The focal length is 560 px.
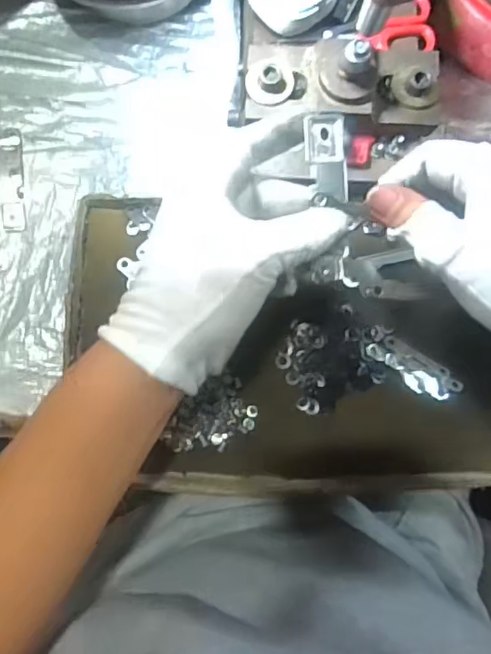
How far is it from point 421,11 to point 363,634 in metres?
0.374

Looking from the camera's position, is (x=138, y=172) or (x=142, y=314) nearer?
(x=142, y=314)

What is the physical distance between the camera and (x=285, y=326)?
37.5 cm

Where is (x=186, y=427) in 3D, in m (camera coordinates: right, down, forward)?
(-0.039, 0.063, 0.358)

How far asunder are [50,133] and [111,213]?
5.31 inches

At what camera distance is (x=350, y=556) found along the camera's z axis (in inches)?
13.85

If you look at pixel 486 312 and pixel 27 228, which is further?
pixel 27 228

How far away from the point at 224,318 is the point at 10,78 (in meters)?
0.354

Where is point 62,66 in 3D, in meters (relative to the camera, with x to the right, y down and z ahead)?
(-0.160, -0.228, 0.462)

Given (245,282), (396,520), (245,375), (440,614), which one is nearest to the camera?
(245,282)

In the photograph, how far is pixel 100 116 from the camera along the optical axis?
46.0cm

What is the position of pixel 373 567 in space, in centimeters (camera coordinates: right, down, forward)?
(7.2, 13.8, 33.8)

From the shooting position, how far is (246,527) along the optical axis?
398 millimetres

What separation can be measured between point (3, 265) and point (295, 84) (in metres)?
0.268

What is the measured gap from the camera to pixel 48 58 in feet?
1.523

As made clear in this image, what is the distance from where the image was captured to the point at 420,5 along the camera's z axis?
0.375 m

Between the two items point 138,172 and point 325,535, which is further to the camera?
point 138,172

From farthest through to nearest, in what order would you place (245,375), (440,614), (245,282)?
(245,375) → (440,614) → (245,282)

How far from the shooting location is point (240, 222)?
27.2cm

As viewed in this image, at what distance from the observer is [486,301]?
0.850 ft

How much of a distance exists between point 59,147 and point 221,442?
283mm

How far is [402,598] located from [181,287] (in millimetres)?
198

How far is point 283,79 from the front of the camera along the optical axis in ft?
1.112
